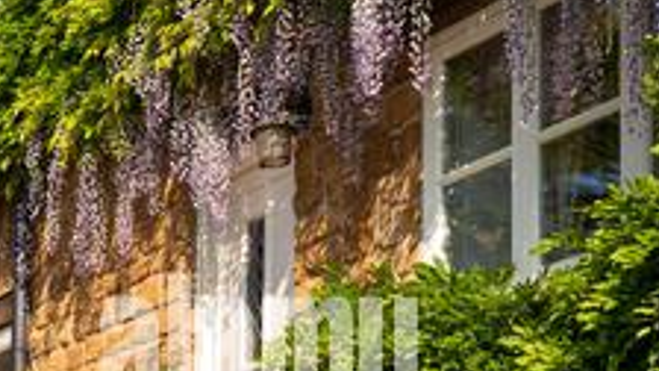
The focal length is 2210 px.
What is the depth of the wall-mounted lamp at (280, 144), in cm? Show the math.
Edges: (280, 114), (280, 168)
True size ≈ 21.9 cm
Size in the image = 168 - 114 = 54 px
Distance from the camera = focal length * true size / size in the image = 2210 * 21.9 / 54 = 896.3 cm
